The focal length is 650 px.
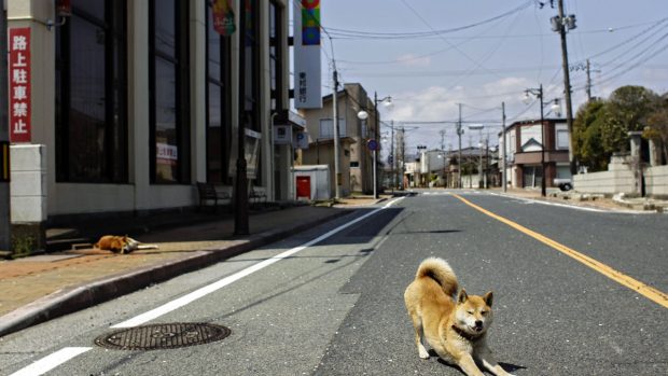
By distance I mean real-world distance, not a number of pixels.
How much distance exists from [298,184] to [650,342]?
3753cm

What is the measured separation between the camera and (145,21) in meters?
17.6

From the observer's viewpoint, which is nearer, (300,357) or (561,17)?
(300,357)

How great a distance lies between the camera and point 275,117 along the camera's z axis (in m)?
32.7

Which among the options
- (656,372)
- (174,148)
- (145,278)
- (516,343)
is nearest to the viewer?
(656,372)

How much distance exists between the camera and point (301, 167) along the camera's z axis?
1753 inches

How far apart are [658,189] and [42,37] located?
26.4 metres

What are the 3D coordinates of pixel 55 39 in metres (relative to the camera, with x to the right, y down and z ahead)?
(-5.75, -3.07, 13.35)

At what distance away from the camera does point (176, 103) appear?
20.6 meters

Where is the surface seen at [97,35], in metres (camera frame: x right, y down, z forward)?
(-5.69, -3.68, 15.55)

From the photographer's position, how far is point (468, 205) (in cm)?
3108

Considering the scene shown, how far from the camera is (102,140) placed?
1563 cm

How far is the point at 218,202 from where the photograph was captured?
23.3m

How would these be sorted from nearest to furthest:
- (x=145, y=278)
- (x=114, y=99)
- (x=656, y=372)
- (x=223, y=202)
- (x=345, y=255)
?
(x=656, y=372), (x=145, y=278), (x=345, y=255), (x=114, y=99), (x=223, y=202)

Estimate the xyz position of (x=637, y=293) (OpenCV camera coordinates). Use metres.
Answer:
(3.37, 1.17, 7.18)

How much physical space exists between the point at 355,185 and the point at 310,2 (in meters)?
31.9

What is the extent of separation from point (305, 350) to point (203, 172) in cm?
1750

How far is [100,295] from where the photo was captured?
290 inches

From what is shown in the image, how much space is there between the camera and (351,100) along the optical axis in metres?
63.4

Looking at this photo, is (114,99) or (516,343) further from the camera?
(114,99)

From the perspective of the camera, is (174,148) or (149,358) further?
(174,148)

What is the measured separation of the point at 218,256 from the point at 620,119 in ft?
155

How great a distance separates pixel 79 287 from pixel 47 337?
160 cm
